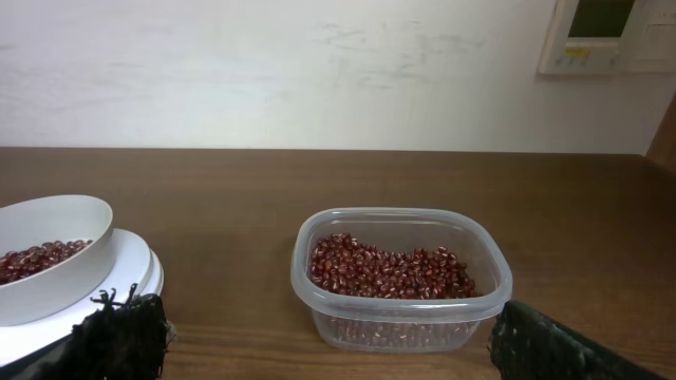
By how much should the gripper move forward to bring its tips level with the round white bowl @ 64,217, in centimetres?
20.0 centimeters.

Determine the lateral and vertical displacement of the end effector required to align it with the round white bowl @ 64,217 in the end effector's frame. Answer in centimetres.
Left: 25.0 centimeters, down: 8.2 centimeters.

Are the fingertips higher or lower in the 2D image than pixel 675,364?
Higher.

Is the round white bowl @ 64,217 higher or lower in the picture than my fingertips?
Higher.

